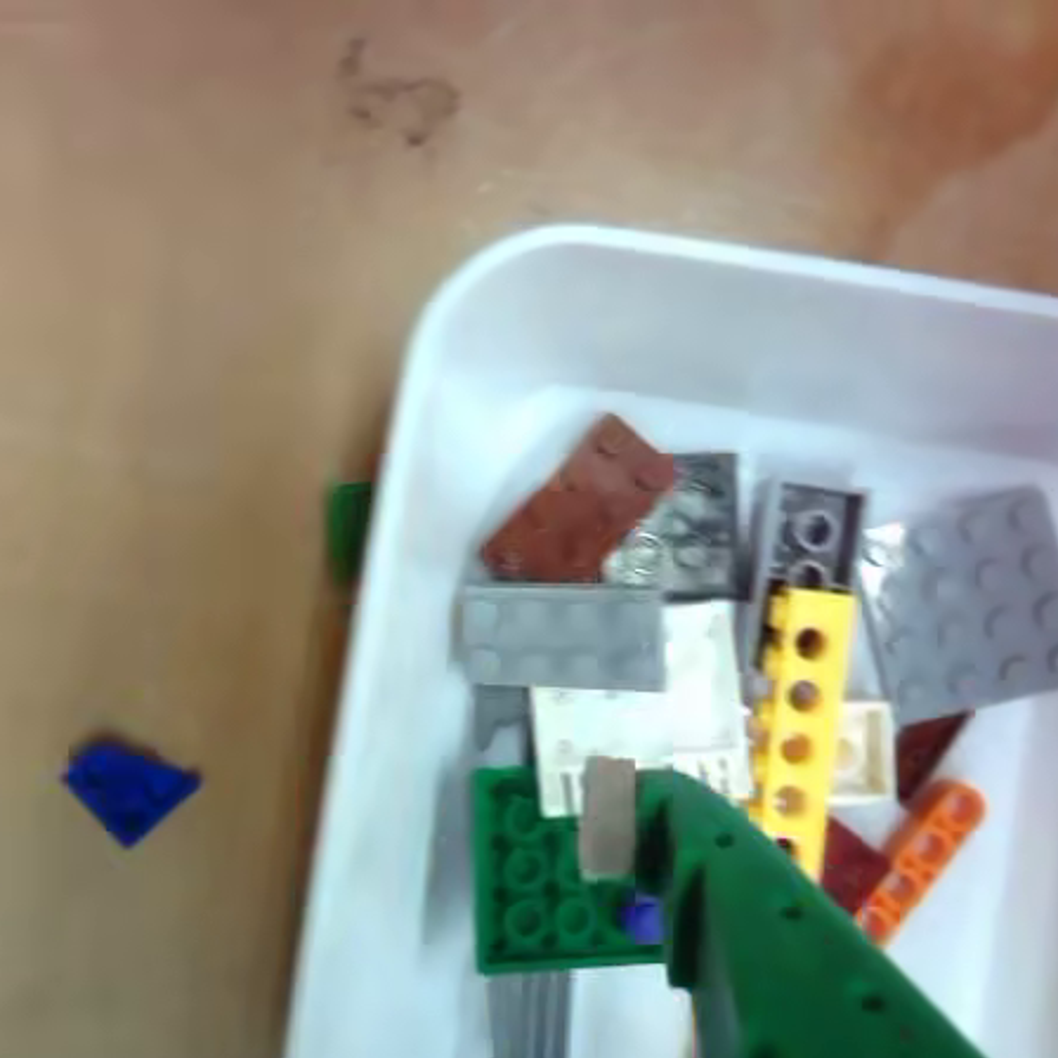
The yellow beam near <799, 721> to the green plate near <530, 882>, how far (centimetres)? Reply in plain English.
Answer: Straight-line distance, the yellow beam near <799, 721> to the green plate near <530, 882>: 6.5 centimetres.
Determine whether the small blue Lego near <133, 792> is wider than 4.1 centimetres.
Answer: no
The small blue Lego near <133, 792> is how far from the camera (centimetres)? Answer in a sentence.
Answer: Along the camera's viewing axis, the small blue Lego near <133, 792> is 18.5 centimetres out.
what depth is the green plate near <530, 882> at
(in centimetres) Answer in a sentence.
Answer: From the lens, the green plate near <530, 882> is about 16.9 centimetres away.
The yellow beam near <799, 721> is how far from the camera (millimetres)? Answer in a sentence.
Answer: Seen from the camera, the yellow beam near <799, 721> lies at a depth of 171 millimetres.
